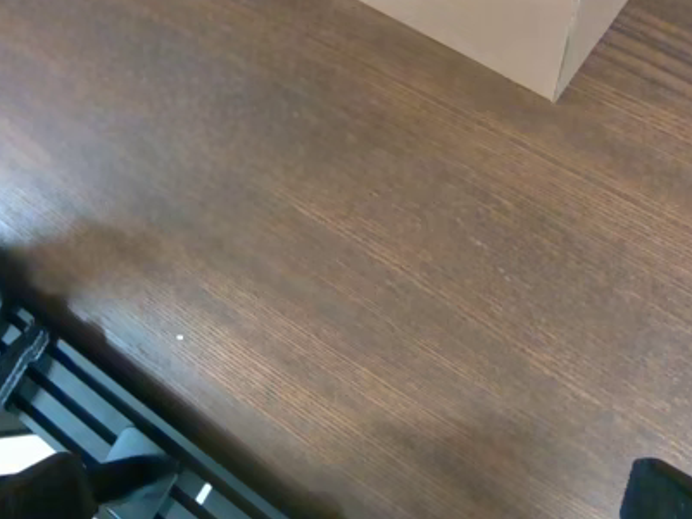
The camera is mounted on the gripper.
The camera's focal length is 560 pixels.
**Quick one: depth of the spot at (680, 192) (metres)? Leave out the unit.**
0.304

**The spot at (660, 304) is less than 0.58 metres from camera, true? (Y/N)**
Y.

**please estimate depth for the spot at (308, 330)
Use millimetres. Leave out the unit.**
345

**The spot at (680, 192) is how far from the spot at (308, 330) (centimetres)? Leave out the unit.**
22.7

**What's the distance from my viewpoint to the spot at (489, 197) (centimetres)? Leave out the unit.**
33.2

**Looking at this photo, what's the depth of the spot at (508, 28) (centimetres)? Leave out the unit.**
30.0

